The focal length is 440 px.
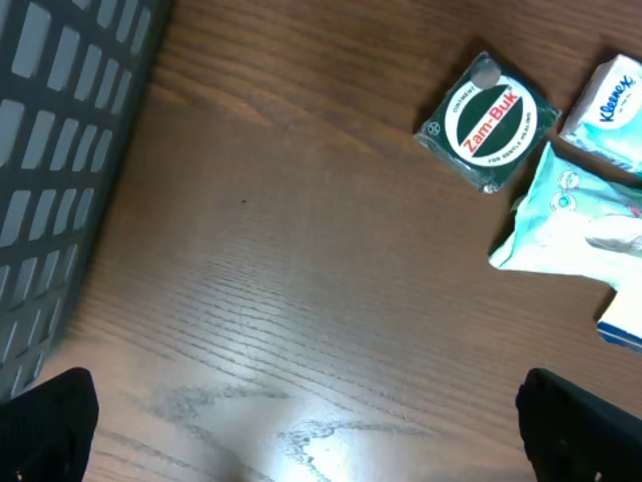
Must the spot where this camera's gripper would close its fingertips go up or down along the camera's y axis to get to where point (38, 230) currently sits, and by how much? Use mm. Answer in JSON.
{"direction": "up", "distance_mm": 39}

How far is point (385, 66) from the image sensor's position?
11.55 inches

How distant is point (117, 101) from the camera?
0.796ft

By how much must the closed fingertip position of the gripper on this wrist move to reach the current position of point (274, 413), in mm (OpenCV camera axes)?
(-29, 91, 220)

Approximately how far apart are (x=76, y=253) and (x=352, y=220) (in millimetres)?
181

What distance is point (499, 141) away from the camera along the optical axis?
0.891 feet

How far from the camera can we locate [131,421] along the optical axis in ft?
1.04

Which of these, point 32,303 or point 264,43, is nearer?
point 32,303

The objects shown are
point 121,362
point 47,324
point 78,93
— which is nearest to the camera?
point 78,93

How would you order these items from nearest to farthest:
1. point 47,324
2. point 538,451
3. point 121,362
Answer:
point 538,451
point 47,324
point 121,362

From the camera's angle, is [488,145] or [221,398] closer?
[488,145]

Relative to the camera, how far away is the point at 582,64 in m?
0.29

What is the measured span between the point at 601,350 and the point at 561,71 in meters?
0.19

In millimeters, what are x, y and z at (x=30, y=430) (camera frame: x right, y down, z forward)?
(-52, 34, 74)

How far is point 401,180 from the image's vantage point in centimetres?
29.9

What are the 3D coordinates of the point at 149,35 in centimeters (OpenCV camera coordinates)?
(-10.4, -12.4, 25.7)

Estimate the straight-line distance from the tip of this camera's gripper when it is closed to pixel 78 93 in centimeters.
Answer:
18.1

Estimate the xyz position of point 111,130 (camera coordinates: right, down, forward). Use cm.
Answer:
(-12.3, -6.5, 24.9)

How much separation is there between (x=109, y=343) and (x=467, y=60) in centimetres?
32.1

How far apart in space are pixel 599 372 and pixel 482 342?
8.5cm

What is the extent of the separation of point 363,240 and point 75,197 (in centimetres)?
18.0

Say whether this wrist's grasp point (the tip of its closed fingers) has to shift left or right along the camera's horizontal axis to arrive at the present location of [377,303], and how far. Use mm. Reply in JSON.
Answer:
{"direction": "right", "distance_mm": 44}

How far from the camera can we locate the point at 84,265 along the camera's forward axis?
0.30 meters

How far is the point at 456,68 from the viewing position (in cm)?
29.3

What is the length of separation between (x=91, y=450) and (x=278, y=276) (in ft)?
0.65

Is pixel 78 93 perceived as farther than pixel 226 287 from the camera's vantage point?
No

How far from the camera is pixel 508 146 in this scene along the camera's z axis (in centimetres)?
27.2
